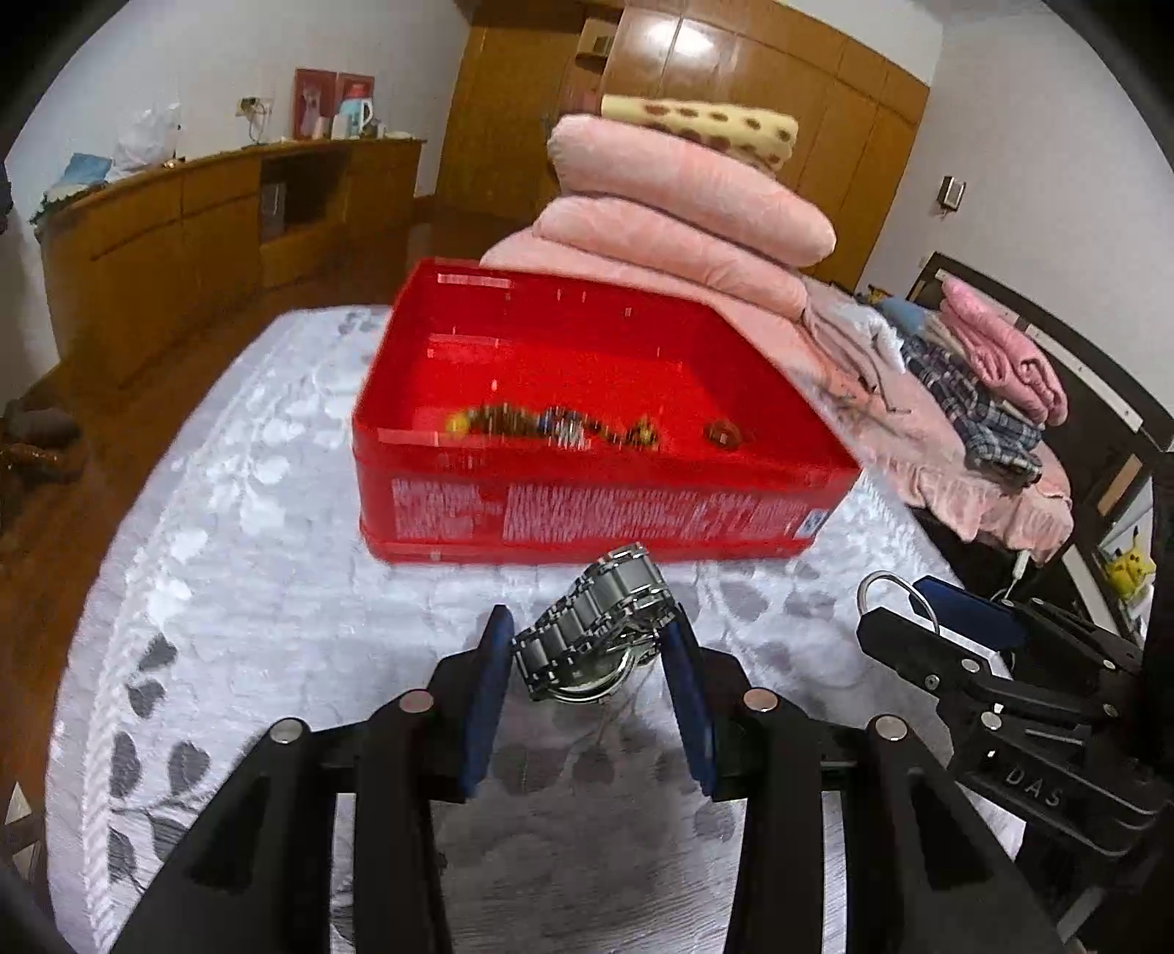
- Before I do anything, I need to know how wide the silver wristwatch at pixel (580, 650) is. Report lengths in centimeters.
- 2.7 cm
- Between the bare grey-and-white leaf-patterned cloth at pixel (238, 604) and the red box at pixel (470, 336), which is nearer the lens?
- the bare grey-and-white leaf-patterned cloth
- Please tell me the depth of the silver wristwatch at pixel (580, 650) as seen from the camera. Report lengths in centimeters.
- 10.8 cm
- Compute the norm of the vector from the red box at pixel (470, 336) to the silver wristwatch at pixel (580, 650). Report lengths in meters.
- 0.303 m
